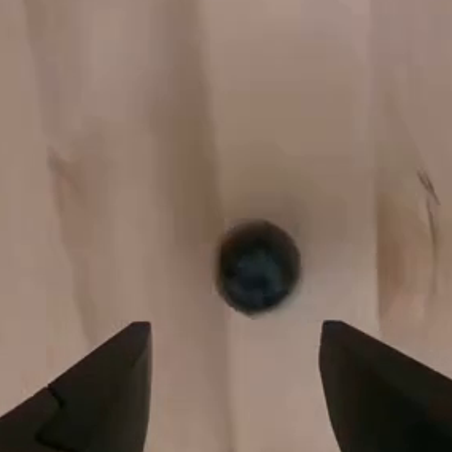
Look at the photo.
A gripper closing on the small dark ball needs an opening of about 2.1 cm.
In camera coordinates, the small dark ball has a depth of 13.1 cm.
